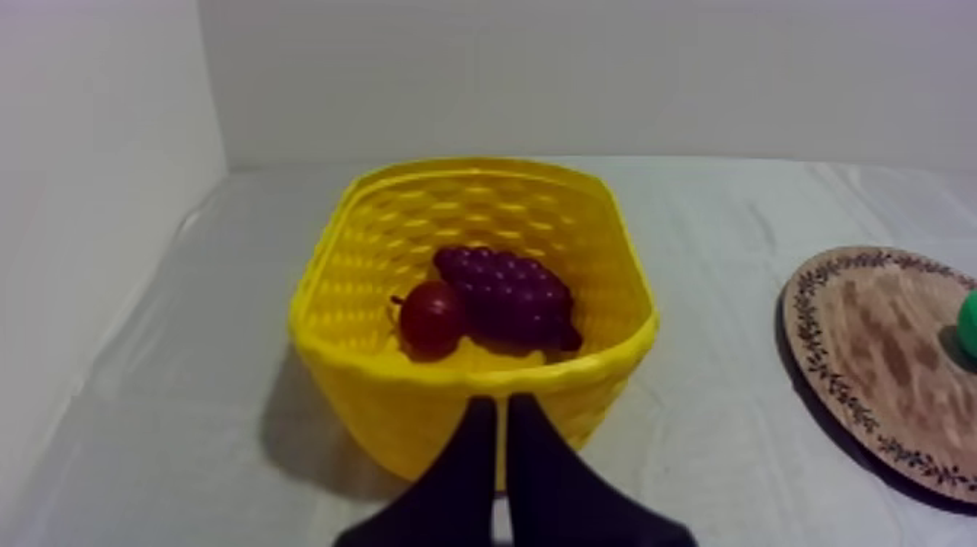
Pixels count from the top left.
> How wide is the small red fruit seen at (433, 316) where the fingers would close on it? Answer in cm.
5.0 centimeters
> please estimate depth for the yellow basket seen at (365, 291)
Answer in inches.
15.5 inches
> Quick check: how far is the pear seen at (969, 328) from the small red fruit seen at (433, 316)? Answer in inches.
17.7 inches
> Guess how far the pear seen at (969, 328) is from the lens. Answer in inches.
13.7 inches
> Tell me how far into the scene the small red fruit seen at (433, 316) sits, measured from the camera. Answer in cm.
38.2 centimeters
